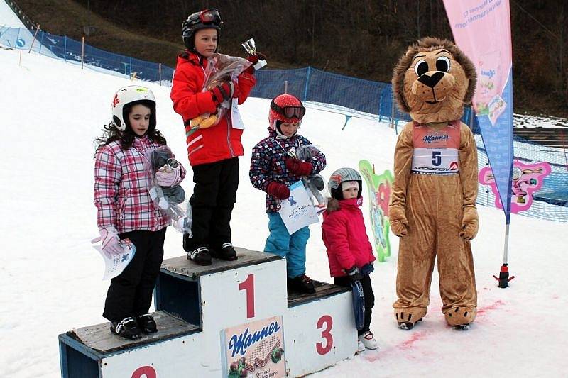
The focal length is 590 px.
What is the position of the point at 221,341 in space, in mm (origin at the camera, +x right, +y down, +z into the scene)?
(-355, 873, 3365)

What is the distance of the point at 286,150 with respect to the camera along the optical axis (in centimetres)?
403

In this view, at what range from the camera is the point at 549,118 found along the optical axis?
2595 cm

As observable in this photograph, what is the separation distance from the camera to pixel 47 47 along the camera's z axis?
2459cm

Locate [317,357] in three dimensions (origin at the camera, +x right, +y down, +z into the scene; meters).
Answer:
(0.22, 1.10, 3.84)

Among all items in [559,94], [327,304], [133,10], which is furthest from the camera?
[133,10]

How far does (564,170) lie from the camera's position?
1266 centimetres

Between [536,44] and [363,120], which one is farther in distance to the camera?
[536,44]

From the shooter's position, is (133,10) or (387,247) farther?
(133,10)

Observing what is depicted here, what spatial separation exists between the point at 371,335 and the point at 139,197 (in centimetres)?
200

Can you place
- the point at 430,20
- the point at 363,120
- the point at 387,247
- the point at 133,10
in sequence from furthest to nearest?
the point at 133,10 > the point at 430,20 > the point at 363,120 > the point at 387,247

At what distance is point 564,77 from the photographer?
93.6 ft

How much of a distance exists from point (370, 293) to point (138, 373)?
1.75 metres

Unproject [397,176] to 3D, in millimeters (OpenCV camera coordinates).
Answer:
(882, -100, 4582)

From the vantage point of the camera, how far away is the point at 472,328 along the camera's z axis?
453 cm

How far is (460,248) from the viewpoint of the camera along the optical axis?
177 inches

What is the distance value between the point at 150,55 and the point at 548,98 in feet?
68.3

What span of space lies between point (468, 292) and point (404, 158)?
3.76 ft

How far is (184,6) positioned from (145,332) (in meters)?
42.4

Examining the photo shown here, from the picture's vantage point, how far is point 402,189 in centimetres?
455

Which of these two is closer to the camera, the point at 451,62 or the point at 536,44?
the point at 451,62

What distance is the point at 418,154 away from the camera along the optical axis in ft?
14.8

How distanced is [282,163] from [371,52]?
31.6 meters
